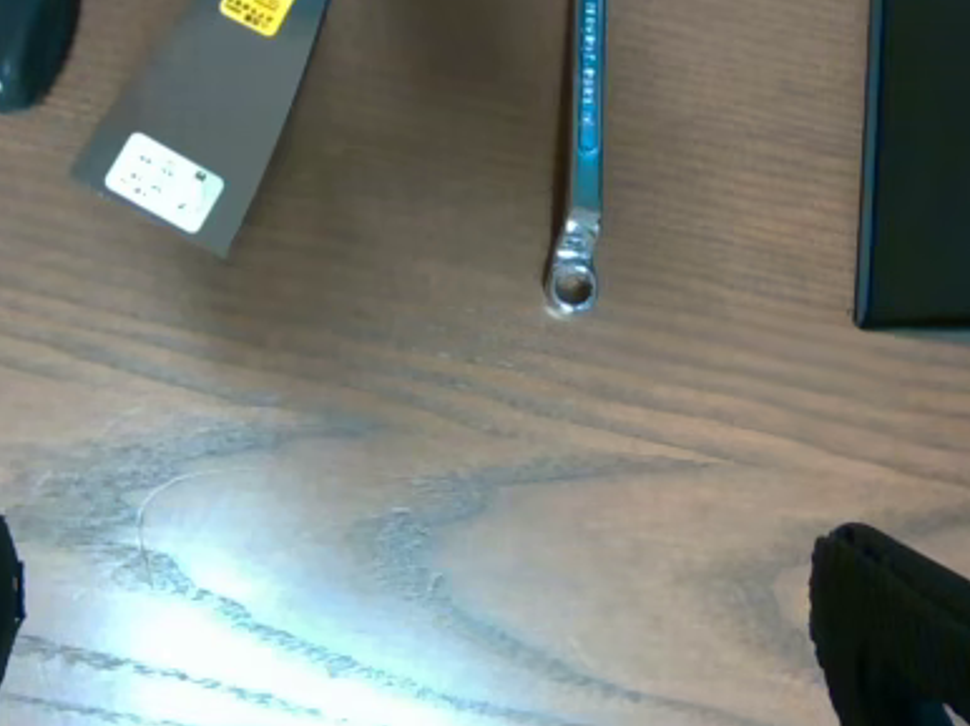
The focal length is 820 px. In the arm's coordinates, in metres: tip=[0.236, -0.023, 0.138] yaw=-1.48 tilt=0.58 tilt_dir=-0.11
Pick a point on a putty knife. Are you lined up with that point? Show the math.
Putty knife: at (174, 159)
Spot straight below the gripper: (348, 443)
Error right in the picture ≈ -0.053 m
Error up in the picture ≈ 0.081 m
Picture right, in the arm's axes = (cos(yaw), sin(yaw)) = (cos(-1.48), sin(-1.48)) = (0.091, -0.996)
Picture up, in the arm's axes = (-sin(yaw), cos(yaw)) = (0.996, 0.091)
Move = error right × picture right + error up × picture up = -0.053 × (0.091, -0.996) + 0.081 × (0.996, 0.091) = (0.076, 0.060) m
Goal = tip + move = (0.236, -0.023) + (0.076, 0.060) = (0.312, 0.037) m
Distance to move = √(0.076² + 0.060²) = 0.097 m
Lined up (within 0.02 m)? 0.097 ≥ 0.02, so no
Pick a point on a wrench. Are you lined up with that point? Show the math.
Wrench: at (576, 287)
Spot straight below the gripper: (348, 443)
Error right in the picture ≈ 0.069 m
Error up in the picture ≈ 0.047 m
Picture right, in the arm's axes = (cos(yaw), sin(yaw)) = (cos(-1.48), sin(-1.48)) = (0.091, -0.996)
Picture up, in the arm's axes = (-sin(yaw), cos(yaw)) = (0.996, 0.091)
Move = error right × picture right + error up × picture up = 0.069 × (0.091, -0.996) + 0.047 × (0.996, 0.091) = (0.053, -0.064) m
Goal = tip + move = (0.236, -0.023) + (0.053, -0.064) = (0.289, -0.087) m
Distance to move = √(0.053² + (-0.064)²) = 0.083 m
Lined up (within 0.02 m)? 0.083 ≥ 0.02, so no
